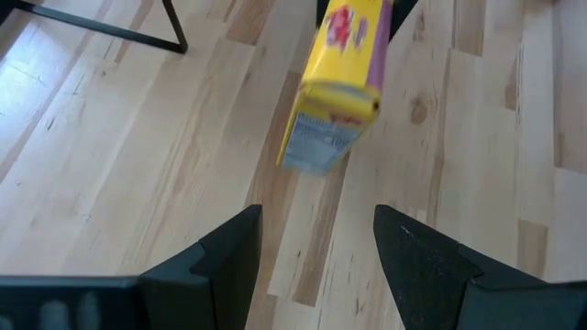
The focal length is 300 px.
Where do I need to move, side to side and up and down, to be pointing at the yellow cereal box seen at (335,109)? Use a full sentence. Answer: Aiming the tool tip at the yellow cereal box without moving forward requires 0.3 inches to the right and 1.3 inches up.
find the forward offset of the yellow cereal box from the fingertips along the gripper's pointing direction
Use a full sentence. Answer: To be level with the yellow cereal box, the gripper must still advance 1.8 inches.
